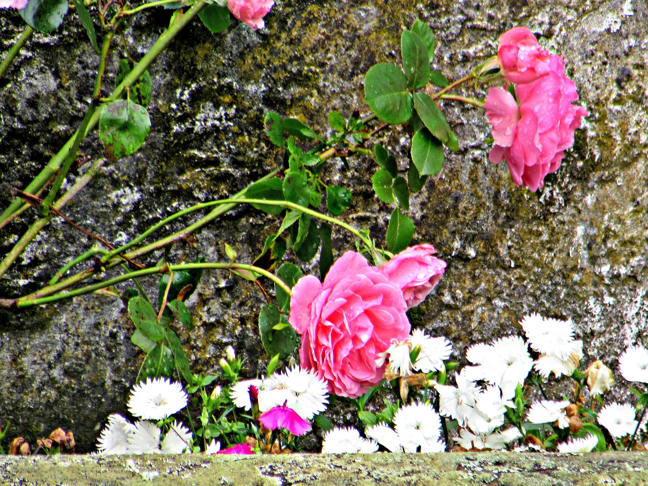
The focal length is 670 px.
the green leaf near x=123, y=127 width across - 31 millimetres
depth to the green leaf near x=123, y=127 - 426 millimetres
